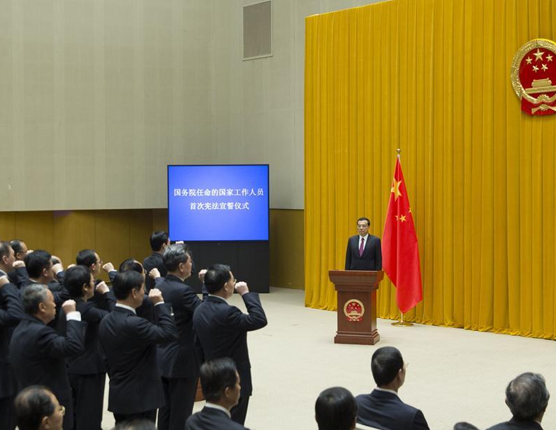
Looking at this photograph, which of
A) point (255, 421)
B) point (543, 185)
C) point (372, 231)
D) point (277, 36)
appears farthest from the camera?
point (277, 36)

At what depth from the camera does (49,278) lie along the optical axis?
197 inches

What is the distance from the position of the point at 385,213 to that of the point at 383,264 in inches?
37.8

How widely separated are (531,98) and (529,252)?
186cm

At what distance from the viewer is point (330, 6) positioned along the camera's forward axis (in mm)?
12366

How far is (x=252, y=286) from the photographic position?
12867 millimetres

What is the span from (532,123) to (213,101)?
6.32 meters

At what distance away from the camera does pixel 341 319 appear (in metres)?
9.04

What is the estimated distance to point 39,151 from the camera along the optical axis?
40.1 feet

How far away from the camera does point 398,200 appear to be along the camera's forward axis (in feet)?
33.5

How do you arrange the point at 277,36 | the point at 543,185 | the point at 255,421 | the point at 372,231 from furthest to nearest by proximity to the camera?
1. the point at 277,36
2. the point at 372,231
3. the point at 543,185
4. the point at 255,421

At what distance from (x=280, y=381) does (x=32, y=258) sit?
10.5ft

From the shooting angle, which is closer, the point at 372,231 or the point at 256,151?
the point at 372,231

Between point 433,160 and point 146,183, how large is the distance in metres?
5.22

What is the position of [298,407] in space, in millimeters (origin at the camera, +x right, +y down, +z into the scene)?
(172, 1618, 6445)

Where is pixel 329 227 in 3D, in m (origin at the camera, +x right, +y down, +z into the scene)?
(0.78, 0.19, 11.64)

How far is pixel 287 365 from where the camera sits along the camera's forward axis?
800 centimetres

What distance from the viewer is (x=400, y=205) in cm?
1020

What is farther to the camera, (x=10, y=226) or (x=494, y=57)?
(x=10, y=226)

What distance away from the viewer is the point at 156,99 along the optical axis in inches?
522

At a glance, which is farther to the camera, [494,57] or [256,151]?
[256,151]

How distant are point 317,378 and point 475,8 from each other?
5.35 metres

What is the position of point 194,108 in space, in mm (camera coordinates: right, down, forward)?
(-1491, -1908, 13658)
